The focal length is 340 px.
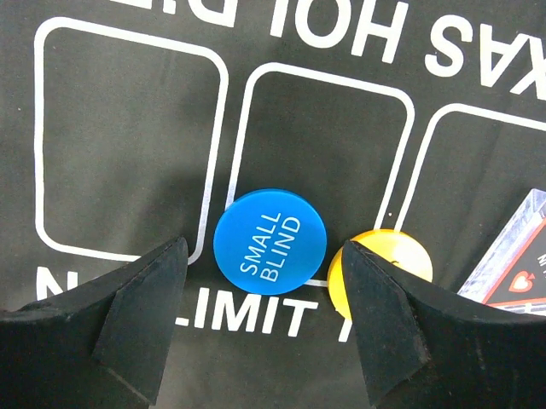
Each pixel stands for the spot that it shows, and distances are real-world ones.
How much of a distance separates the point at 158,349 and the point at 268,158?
0.082 metres

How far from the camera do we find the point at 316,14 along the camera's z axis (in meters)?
0.126

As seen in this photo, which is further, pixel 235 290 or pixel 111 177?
pixel 235 290

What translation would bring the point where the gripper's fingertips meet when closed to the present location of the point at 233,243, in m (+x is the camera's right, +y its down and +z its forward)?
(-0.014, -0.001, -0.003)

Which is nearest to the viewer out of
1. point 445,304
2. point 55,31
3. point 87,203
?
point 445,304

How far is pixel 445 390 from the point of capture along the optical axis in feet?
0.220

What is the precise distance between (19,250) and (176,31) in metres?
0.115

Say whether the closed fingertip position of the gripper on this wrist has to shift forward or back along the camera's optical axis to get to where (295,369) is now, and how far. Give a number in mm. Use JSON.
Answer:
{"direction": "forward", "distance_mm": 28}

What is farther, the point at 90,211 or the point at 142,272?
the point at 90,211

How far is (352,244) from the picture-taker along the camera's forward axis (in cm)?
13.5

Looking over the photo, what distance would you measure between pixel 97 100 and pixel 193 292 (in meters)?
0.092

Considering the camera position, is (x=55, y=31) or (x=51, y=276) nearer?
(x=55, y=31)

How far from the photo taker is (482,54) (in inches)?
5.31

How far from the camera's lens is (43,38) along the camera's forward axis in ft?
0.399

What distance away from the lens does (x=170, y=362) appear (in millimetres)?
170

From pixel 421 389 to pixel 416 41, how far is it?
123mm

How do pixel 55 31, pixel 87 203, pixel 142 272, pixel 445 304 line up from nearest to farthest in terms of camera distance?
pixel 445 304, pixel 142 272, pixel 55 31, pixel 87 203

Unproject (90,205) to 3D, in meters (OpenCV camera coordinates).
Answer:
(-0.077, 0.001, 0.142)

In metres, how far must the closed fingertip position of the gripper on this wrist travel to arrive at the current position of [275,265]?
0.010

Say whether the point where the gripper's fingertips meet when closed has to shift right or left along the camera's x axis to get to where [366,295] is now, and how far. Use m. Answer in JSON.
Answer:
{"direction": "right", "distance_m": 0.035}

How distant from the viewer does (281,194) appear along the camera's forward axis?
5.57 inches

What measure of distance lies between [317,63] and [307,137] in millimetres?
29

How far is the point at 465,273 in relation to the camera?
0.167 meters

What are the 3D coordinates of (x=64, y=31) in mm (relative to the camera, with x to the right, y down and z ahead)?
(-76, -63, 121)

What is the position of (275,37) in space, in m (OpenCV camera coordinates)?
(0.001, -0.063, 0.127)

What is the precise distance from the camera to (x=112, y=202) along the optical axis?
142 millimetres

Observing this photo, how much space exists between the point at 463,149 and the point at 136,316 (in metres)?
0.144
